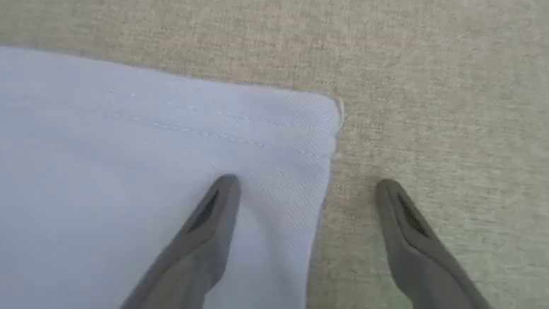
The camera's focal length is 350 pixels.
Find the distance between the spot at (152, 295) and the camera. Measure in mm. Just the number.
69
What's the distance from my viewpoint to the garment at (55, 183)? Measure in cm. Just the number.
12
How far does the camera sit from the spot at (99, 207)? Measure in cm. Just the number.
12
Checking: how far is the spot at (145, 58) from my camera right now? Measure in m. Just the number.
0.13
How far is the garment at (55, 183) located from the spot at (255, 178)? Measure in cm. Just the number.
7
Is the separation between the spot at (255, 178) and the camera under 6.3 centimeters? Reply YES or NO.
NO
